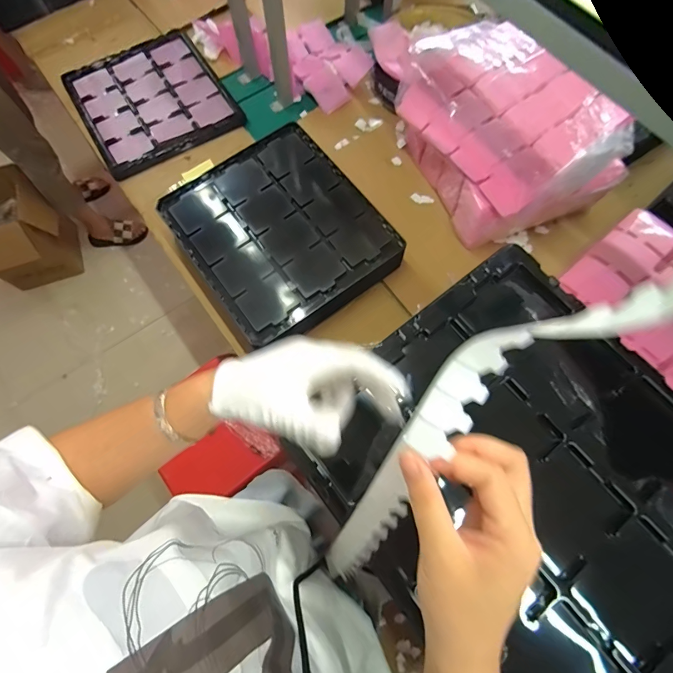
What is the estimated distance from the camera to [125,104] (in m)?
0.989

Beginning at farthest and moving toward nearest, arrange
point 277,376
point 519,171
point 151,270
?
point 151,270, point 519,171, point 277,376

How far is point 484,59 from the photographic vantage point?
77.4cm

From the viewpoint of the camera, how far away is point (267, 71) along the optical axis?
102.7cm

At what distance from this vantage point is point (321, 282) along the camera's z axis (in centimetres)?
70.7

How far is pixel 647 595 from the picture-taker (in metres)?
0.357

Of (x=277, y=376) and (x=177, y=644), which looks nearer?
(x=177, y=644)

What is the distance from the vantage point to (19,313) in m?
1.793

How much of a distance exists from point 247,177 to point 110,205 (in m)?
1.440

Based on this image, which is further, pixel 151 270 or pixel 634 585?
pixel 151 270

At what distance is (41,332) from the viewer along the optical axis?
67.42 inches

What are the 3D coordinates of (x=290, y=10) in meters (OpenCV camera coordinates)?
(-0.156, -1.111, 1.314)

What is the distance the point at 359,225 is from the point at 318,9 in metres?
1.104

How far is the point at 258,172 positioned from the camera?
798mm

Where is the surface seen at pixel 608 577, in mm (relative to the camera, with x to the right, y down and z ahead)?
(272, 241, 382)

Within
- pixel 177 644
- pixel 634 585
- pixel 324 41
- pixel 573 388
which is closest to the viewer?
pixel 177 644

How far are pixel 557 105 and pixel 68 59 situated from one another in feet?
4.365

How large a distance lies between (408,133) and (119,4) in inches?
41.33

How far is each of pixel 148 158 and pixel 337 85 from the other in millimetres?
515

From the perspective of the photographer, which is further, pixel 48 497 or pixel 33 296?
pixel 33 296

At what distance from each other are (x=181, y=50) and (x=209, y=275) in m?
0.797

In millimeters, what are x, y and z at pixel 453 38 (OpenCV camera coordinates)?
(232, -594, 769)

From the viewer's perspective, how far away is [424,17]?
3.426 ft
